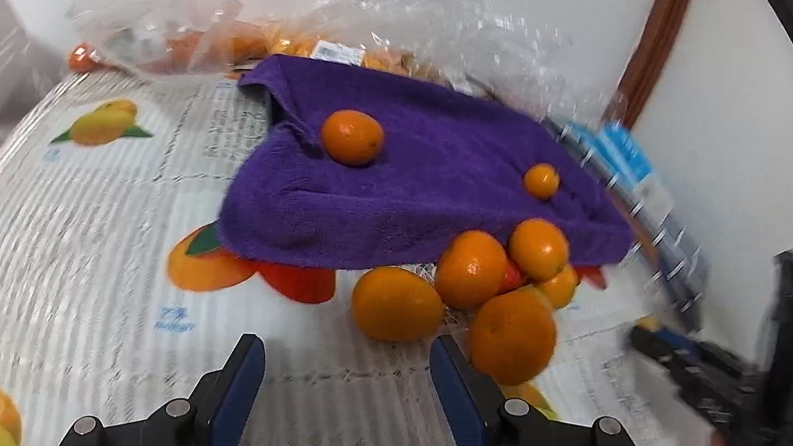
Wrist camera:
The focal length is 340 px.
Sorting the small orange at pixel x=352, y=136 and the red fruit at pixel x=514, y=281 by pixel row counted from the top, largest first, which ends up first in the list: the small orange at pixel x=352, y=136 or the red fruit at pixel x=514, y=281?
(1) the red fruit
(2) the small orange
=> (1)
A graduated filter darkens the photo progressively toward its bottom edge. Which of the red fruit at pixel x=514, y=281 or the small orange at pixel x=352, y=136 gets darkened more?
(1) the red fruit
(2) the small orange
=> (1)
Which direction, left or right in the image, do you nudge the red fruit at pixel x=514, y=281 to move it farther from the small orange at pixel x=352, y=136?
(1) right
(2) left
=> (1)
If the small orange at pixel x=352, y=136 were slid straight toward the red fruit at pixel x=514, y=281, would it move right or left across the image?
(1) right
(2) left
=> (1)
